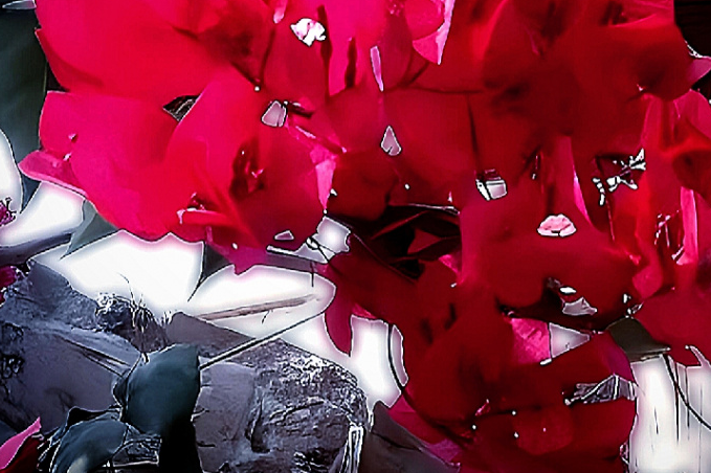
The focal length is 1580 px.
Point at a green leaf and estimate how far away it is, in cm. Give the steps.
Location: (13, 80)
Opposite edges: (3, 10), (24, 206)
Size in the image = √((24 − 3)² + (206 − 10)²) = 197 px
Actual size ≈ 6.0 cm
Depth = focal length × actual size / size in the image = 1580 × 6.0 / 197 = 48.1 cm
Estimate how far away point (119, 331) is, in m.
0.648
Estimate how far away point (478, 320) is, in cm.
40.5
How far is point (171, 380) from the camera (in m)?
0.490
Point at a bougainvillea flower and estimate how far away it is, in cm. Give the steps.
Location: (542, 434)
Opposite edges: (438, 455), (634, 410)
Size in the image = √((634 − 438)² + (455 − 410)²) = 201 px
Actual size ≈ 5.4 cm
Depth = focal length × actual size / size in the image = 1580 × 5.4 / 201 = 42.4 cm
